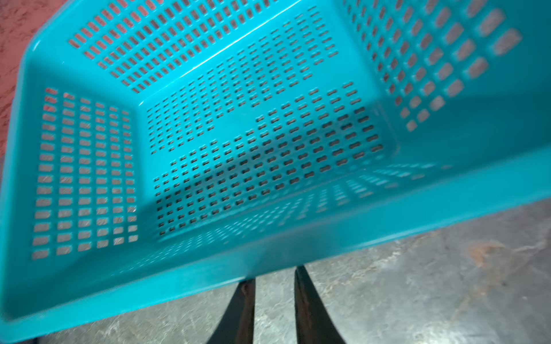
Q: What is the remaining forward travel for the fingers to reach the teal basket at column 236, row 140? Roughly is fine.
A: 14 centimetres
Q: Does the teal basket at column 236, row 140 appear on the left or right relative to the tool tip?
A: Left
